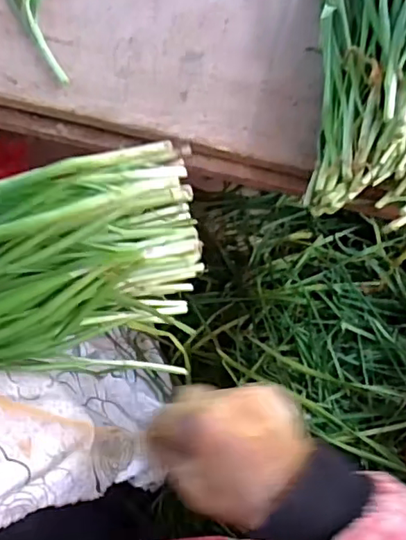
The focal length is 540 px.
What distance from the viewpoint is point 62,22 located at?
0.473 metres

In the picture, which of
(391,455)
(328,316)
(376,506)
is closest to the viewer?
(376,506)

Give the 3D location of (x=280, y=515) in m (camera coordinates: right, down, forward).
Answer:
(0.042, 0.131, 0.272)

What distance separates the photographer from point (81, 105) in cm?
45.0

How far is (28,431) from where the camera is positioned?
34.8cm

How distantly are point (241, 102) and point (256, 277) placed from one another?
31.7 cm

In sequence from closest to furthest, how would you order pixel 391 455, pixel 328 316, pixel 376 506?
pixel 376 506 → pixel 391 455 → pixel 328 316

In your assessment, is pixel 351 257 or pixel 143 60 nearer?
pixel 143 60

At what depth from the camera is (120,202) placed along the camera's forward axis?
11.97 inches

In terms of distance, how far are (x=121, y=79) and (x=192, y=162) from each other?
85mm

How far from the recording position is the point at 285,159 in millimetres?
433

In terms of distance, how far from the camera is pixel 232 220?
2.731 feet

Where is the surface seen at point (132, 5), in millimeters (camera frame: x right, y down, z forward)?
(-57, -204, 480)

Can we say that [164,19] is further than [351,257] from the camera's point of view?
No

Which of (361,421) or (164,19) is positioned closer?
(164,19)

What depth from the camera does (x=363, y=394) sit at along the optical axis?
0.632 m

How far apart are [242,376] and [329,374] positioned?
103 millimetres

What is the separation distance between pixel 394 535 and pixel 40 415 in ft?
0.767

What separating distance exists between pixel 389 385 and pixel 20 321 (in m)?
0.476

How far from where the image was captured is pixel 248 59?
1.520 ft

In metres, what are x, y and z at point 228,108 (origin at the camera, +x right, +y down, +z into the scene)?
(0.019, -0.118, 0.447)

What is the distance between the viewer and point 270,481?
0.901ft

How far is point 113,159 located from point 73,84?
0.577ft
